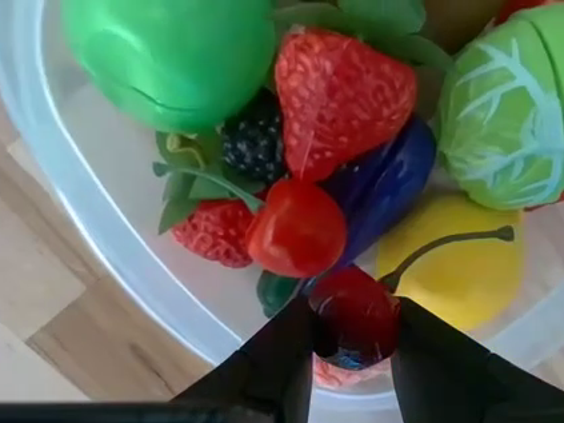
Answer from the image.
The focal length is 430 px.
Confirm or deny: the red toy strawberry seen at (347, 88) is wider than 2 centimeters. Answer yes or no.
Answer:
Yes.
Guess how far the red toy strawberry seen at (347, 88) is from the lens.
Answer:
The red toy strawberry seen at (347, 88) sits about 9.9 centimeters away.
